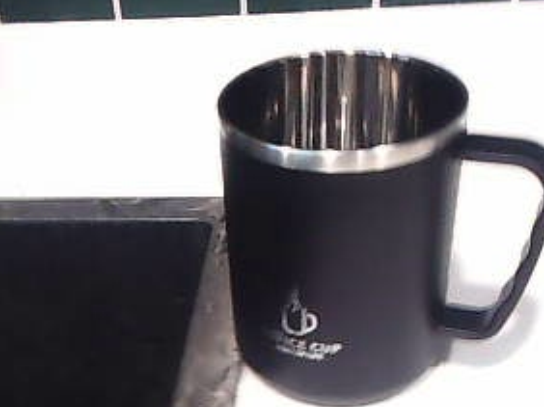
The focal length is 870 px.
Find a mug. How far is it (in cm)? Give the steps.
Location: (340, 132)
Opposite edges: (382, 54), (403, 387)
Apparent span = sqrt((403 - 382)^2 + (387 - 54)^2) = 334 px
Physical span ≈ 12.6 cm
Depth = focal length * physical span / apparent span = 870 * 12.6 / 334 = 32.8 cm
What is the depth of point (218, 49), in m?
0.529
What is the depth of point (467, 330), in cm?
33.0
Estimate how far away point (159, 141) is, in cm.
52.9
